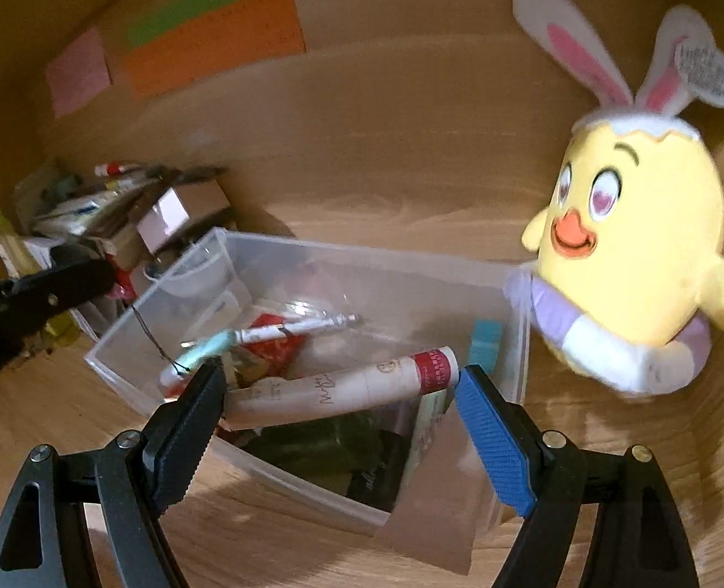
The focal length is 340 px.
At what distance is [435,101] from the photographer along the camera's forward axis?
0.775 feet

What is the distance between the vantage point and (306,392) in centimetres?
11.1

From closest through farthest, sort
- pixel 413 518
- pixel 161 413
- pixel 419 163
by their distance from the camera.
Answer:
pixel 161 413 < pixel 413 518 < pixel 419 163

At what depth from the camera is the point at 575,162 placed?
172 mm

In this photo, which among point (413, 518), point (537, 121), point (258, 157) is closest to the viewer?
point (413, 518)

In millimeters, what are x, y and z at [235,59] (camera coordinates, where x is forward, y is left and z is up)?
(234, 108, 208)

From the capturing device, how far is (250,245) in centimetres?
27.3

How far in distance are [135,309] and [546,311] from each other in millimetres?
273

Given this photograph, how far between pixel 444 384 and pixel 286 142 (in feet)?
0.854

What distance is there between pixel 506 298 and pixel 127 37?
436mm

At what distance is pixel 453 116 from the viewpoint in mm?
241

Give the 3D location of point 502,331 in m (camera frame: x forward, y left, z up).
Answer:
(0.215, -0.095, -0.026)

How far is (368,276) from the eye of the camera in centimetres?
24.6

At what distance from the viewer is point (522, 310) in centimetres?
18.1

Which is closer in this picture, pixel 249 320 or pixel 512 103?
pixel 512 103

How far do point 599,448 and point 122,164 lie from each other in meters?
0.541

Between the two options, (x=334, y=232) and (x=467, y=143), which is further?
(x=334, y=232)

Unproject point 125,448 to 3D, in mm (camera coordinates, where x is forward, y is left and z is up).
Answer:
(62, 56, -38)

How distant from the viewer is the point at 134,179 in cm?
28.6

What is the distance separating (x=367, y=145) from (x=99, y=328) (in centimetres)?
33.2

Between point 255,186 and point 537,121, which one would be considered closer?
point 537,121

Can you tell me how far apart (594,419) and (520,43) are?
0.906ft

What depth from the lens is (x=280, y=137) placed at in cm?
28.3
